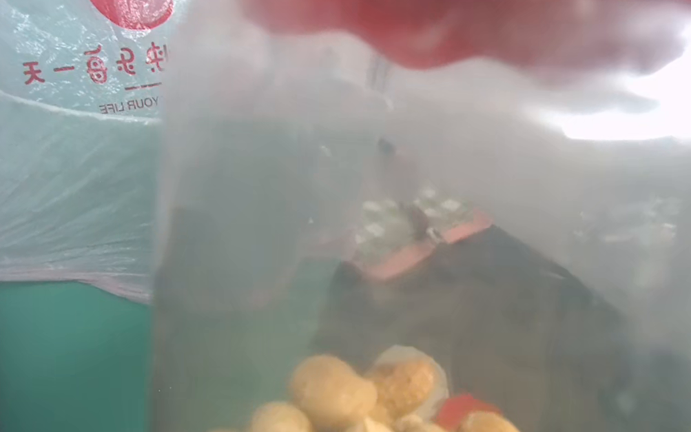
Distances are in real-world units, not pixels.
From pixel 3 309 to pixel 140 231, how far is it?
7.1 cm

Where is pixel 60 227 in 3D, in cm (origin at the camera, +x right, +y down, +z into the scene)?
(-10.2, 0.4, 18.3)

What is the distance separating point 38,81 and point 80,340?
0.151m

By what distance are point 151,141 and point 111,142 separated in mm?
12

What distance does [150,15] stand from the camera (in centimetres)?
32.9

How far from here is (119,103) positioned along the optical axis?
1.027 ft

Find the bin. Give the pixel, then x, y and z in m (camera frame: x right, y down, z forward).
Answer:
[68,398], at (-0.130, 0.082, 0.238)

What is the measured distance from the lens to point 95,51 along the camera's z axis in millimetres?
294

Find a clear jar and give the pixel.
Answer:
(497,256)

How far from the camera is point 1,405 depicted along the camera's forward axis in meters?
0.265

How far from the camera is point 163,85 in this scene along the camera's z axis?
0.333 m

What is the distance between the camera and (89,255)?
0.625ft

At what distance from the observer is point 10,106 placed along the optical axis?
0.529 ft

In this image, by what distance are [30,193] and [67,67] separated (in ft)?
0.494

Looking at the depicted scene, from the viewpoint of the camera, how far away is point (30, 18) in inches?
10.92

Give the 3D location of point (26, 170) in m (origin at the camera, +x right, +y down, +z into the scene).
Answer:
(-0.106, -0.014, 0.171)
